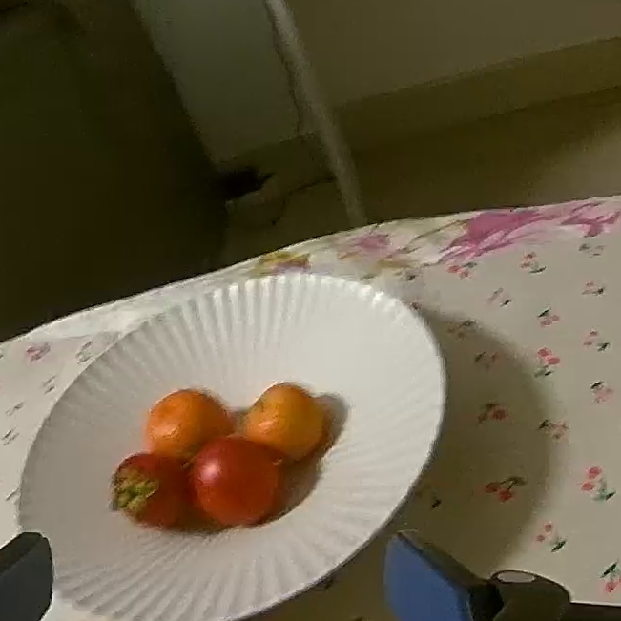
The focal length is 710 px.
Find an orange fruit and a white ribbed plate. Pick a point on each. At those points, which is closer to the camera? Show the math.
Orange fruit: at (284, 422), depth ≈ 31.3 cm
White ribbed plate: at (332, 336), depth ≈ 35.0 cm
Depths: 31.3 < 35.0
Answer: orange fruit
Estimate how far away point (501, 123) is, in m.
1.162
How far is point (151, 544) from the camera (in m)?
0.313
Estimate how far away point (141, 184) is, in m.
0.882
